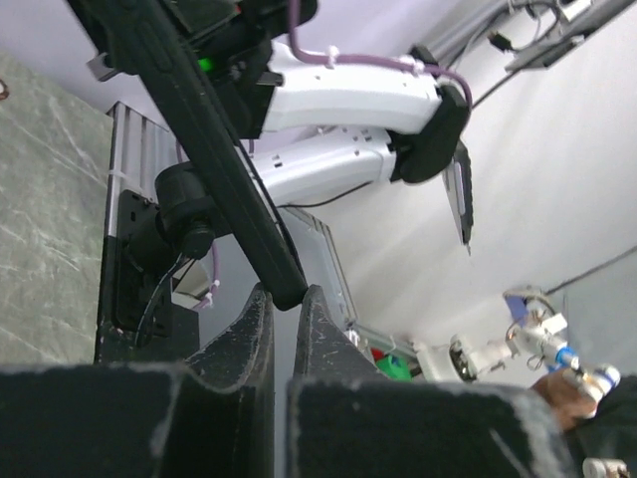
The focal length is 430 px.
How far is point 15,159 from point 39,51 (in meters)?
0.21

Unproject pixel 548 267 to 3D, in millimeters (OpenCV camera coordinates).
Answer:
(1134, 140, 2122)

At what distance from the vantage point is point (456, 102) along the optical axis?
0.41 metres

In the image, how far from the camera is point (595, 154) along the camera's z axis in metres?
1.43

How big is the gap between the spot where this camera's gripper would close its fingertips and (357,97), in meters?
0.28

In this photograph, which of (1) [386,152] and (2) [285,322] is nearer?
(2) [285,322]

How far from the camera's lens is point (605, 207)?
176.4cm

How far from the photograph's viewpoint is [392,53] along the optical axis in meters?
0.75

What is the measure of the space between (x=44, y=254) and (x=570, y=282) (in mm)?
2584

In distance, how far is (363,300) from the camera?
186.5 centimetres

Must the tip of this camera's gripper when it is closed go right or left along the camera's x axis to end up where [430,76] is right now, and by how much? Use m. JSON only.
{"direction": "right", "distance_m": 0.120}

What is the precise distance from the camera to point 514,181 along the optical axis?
143.0 centimetres

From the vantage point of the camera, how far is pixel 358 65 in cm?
38.9

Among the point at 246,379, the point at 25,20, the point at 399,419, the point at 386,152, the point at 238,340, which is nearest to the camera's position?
the point at 399,419

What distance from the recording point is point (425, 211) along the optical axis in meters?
1.43

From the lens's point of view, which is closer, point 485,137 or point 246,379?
point 246,379

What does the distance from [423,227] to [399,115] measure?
1.13 metres

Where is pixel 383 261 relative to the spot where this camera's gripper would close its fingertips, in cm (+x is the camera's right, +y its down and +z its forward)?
(25.4, 6.6, 147.9)

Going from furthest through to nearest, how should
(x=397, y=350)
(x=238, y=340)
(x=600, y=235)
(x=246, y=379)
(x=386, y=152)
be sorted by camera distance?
(x=600, y=235) > (x=397, y=350) > (x=386, y=152) > (x=238, y=340) > (x=246, y=379)

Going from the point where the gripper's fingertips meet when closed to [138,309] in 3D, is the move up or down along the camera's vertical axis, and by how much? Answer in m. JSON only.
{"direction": "down", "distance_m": 0.059}

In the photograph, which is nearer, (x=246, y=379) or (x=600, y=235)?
(x=246, y=379)

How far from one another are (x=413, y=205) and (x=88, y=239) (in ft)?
3.50

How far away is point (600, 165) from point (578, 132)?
270 millimetres

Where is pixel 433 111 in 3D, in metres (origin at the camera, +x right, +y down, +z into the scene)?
(0.114, -0.127, 0.427)

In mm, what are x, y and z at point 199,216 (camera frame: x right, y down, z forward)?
(-121, -23, 436)

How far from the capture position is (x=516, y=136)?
4.070 feet

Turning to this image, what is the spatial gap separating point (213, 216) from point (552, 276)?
2.24 metres
